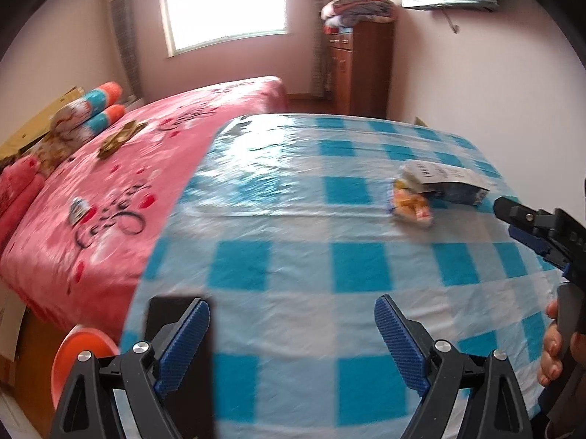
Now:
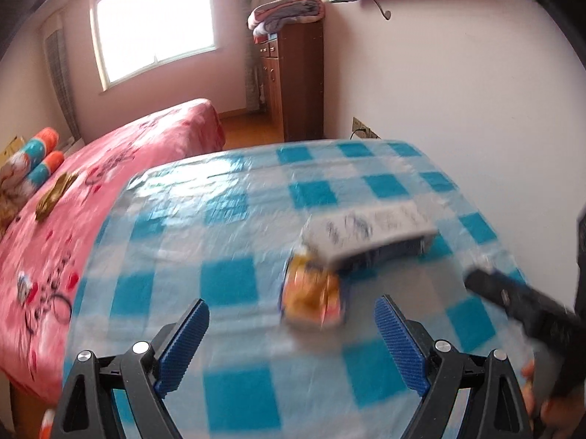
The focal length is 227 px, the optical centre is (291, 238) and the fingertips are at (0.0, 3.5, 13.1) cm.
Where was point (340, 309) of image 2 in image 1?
[430, 215]
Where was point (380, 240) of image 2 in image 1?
[453, 181]
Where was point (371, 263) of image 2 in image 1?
[446, 196]
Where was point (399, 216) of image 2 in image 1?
[464, 173]
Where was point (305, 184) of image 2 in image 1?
[394, 146]
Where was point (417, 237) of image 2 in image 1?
[475, 187]
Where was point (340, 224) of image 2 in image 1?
[427, 166]
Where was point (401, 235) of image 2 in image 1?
[465, 182]
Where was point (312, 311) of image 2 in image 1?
[410, 210]
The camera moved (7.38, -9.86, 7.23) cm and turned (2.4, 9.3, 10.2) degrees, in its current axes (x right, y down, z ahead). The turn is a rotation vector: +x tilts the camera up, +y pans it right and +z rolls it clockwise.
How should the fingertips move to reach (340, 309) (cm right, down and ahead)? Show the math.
Match in image 1: (430, 215)
Lens distortion: too large to triangulate
Depth: about 17.6 cm
Right of the camera: about 4.1 cm
Down from the camera: about 5.8 cm
From the fingertips = (right, down, depth) - fingertips = (4.1, 5.8, 17.6) - (0.0, 3.5, 13.1) = (4.1, 2.3, 4.5) cm
Would closing now pinch that exact spot? no
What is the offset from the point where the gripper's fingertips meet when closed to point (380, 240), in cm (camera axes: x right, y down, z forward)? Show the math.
Match in image 1: (453, 181)
Lens distortion: too large to triangulate
Depth: about 19.4 cm
Right of the camera: about 8.1 cm
Down from the camera: about 0.2 cm
From the fingertips = (right, down, depth) - fingertips = (8.1, 0.2, 19.4) - (0.0, 3.5, 13.1) = (8.1, -3.3, 6.3) cm
Would closing now pinch that exact spot? no
